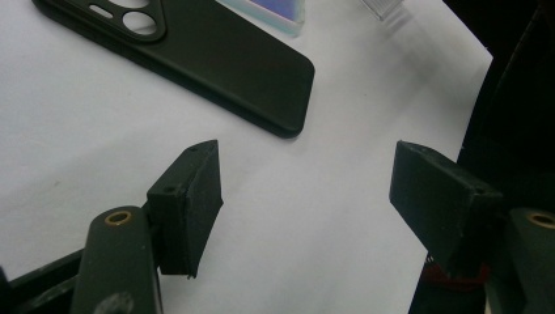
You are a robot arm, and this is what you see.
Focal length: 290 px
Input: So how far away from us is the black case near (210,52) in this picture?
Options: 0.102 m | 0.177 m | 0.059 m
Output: 0.177 m
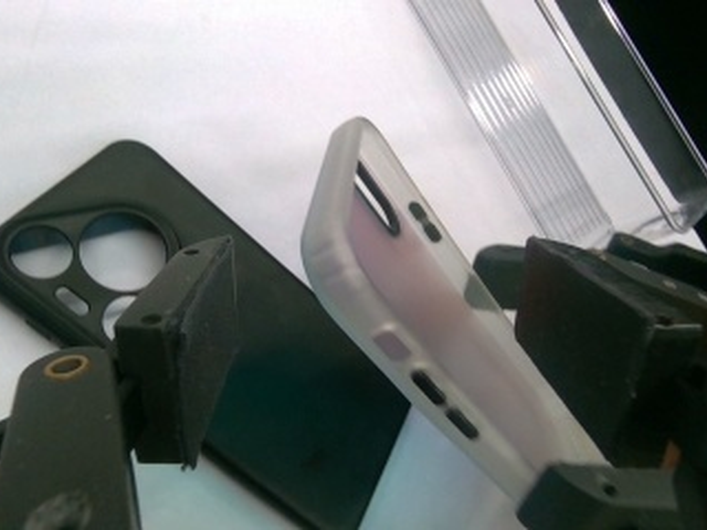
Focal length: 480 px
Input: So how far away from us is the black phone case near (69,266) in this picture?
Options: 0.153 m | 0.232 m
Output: 0.153 m
